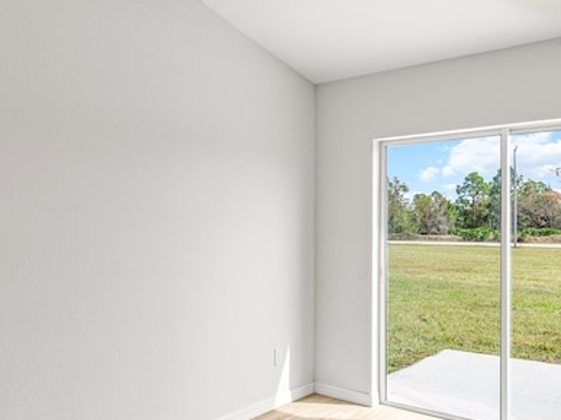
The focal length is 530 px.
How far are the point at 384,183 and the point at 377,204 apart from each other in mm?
179

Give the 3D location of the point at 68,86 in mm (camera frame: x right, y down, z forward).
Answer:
(-1066, -624, 2659)

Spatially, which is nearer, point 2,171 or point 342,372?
point 2,171

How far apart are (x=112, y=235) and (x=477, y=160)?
242 cm

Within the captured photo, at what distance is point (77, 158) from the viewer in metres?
2.69

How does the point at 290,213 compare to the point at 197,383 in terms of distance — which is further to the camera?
the point at 290,213

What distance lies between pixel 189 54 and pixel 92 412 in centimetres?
211

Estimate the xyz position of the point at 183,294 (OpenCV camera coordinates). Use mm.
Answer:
(-589, 513, 3213)

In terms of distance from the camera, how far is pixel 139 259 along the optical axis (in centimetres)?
297

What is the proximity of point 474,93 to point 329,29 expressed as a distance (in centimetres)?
104

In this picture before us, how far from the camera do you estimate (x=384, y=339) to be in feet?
13.1

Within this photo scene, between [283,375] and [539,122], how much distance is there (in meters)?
2.46

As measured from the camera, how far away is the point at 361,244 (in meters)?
4.01

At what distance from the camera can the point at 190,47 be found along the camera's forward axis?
328 centimetres

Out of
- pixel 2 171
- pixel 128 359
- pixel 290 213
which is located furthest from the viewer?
pixel 290 213

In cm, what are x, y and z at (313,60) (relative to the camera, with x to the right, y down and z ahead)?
(24, -110, 388)

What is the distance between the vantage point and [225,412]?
3478 mm

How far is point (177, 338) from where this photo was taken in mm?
3169

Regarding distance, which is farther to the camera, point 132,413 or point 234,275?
point 234,275

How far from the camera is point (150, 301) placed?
302cm

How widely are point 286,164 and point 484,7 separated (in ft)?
5.60

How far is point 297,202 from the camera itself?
4111 millimetres

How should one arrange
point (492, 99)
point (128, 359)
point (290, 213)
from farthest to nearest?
1. point (290, 213)
2. point (492, 99)
3. point (128, 359)
